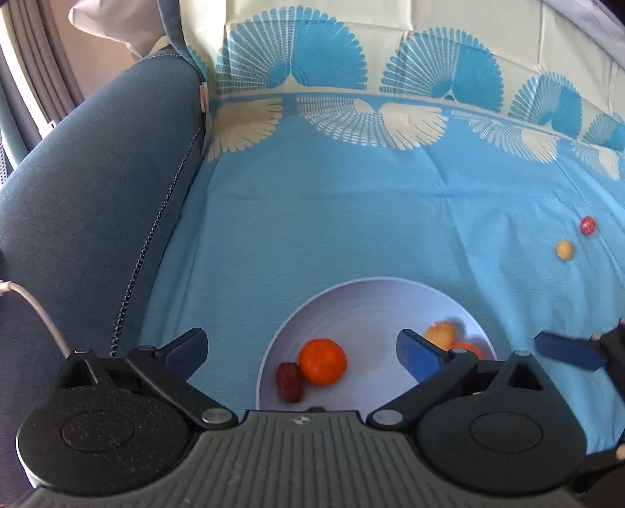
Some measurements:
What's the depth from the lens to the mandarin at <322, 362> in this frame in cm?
About 20.3 centimetres
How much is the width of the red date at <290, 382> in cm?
About 2.2 centimetres
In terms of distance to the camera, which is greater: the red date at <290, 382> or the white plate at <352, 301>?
The white plate
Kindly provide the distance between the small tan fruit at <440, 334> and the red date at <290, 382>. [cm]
About 12.5 centimetres
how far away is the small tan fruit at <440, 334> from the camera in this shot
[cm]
About 21.3 centimetres
